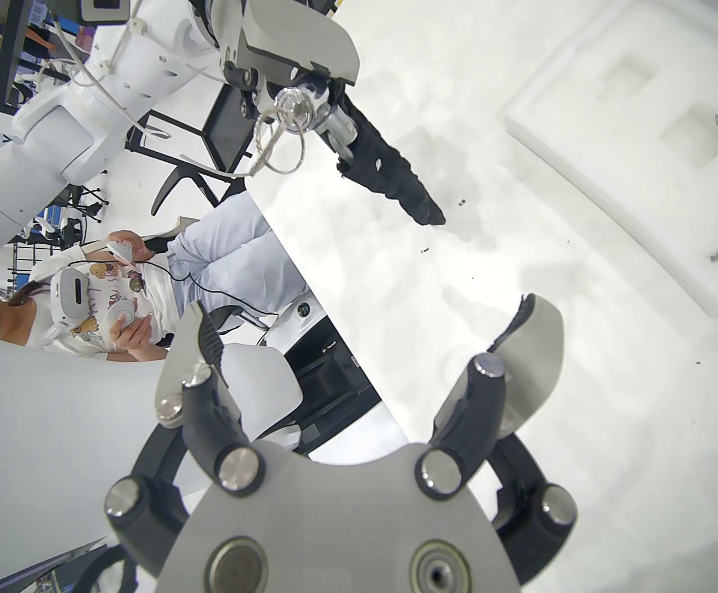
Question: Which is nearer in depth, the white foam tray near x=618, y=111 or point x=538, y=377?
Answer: point x=538, y=377

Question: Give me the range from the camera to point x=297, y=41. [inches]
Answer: 4.6

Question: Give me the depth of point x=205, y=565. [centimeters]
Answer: 4.4

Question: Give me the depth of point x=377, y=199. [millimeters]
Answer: 450

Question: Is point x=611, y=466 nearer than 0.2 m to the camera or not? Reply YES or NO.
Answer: NO

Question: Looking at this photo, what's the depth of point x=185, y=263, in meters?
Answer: 0.826

